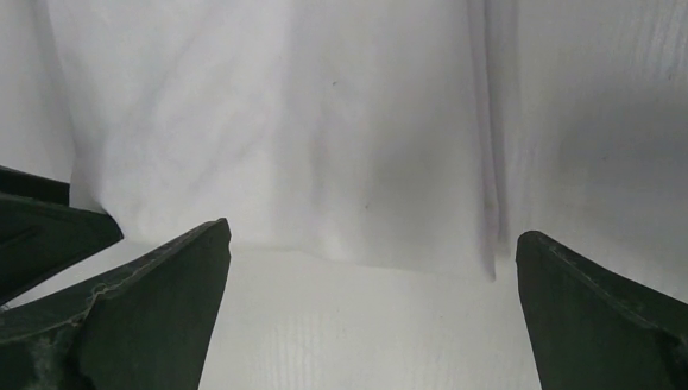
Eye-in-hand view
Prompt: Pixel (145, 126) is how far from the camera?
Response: Pixel (145, 126) sits about 27.3 cm away.

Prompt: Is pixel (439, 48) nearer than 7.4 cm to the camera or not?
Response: No

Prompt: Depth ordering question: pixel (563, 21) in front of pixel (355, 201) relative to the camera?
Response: Yes

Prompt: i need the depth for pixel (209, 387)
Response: 32.3 cm, roughly.

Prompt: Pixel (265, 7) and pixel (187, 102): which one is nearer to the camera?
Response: That's pixel (265, 7).

